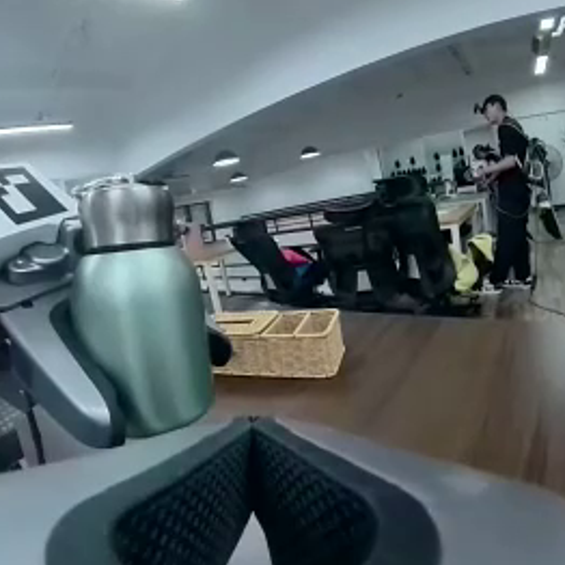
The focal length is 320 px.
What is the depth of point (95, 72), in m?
4.22
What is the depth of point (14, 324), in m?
0.14
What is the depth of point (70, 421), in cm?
12.7
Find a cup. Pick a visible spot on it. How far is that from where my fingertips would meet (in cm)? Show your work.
Where the fingertips would meet: at (235, 413), depth ~ 10.7 cm
Cup: at (136, 328), depth ~ 14.7 cm
Forward = object depth - fingertip depth = 14.7 - 10.7 = 4.0 cm
Right of the fingertips ~ -4.9 cm
Down from the fingertips ~ -2.1 cm
Distance = sqrt(forward**2 + right**2 + down**2) = sqrt(4.0**2 + (-4.9)**2 + (-2.1)**2) = 6.7 cm
